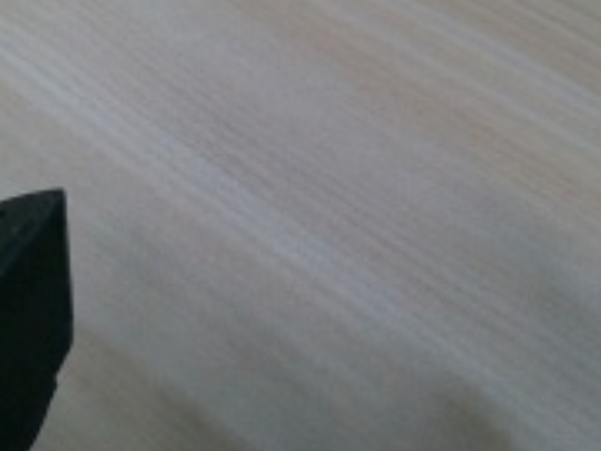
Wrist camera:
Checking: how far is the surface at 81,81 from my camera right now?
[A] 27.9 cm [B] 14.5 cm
B
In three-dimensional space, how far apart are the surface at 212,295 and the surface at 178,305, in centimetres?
0.6 cm.
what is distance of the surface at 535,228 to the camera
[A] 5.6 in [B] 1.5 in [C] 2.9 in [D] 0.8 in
A
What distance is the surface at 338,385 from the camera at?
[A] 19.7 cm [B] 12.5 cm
B
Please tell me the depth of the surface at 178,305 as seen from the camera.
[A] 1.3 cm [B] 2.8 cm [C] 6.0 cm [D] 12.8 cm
D
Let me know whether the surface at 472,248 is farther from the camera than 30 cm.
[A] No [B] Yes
A
